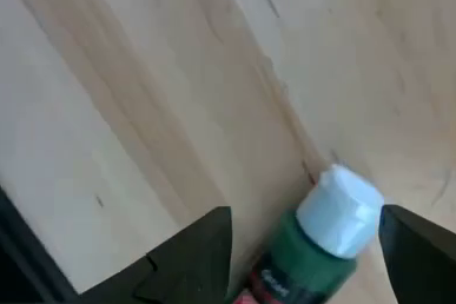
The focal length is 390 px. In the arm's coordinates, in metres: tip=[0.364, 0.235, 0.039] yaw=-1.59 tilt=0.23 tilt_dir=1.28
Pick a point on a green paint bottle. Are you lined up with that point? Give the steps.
Green paint bottle: pixel (298, 276)
Going straight down, the gripper lands at: (328, 189)
Offset right in the picture: about -0.007 m
Offset up in the picture: about -0.029 m
Picture right, in the arm's axes = (cos(yaw), sin(yaw)) = (cos(-1.59), sin(-1.59)) = (-0.019, -1.000)
Picture up, in the arm's axes = (-sin(yaw), cos(yaw)) = (1.000, -0.019)
Move = offset right * picture right + offset up * picture up = -0.007 * (-0.019, -1.000) + (-0.029) * (1.000, -0.019) = (-0.029, 0.008) m
Target = tip + move = (0.364, 0.235) + (-0.029, 0.008) = (0.335, 0.243) m
Distance to move = sqrt((-0.029)^2 + 0.008^2) = 0.030 m
Lined up (within 0.02 m)? 0.030 >= 0.02, so no
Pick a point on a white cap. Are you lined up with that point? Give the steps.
White cap: pixel (342, 207)
Going straight down, the gripper lands at: (328, 189)
Offset right in the picture: about 0.006 m
Offset up in the picture: about -0.005 m
Picture right, in the arm's axes = (cos(yaw), sin(yaw)) = (cos(-1.59), sin(-1.59)) = (-0.019, -1.000)
Picture up, in the arm's axes = (-sin(yaw), cos(yaw)) = (1.000, -0.019)
Move = offset right * picture right + offset up * picture up = 0.006 * (-0.019, -1.000) + (-0.005) * (1.000, -0.019) = (-0.005, -0.006) m
Target = tip + move = (0.364, 0.235) + (-0.005, -0.006) = (0.359, 0.229) m
Distance to move = sqrt((-0.005)^2 + (-0.006)^2) = 0.008 m
Lined up (within 0.02 m)? 0.008 < 0.02, so yes
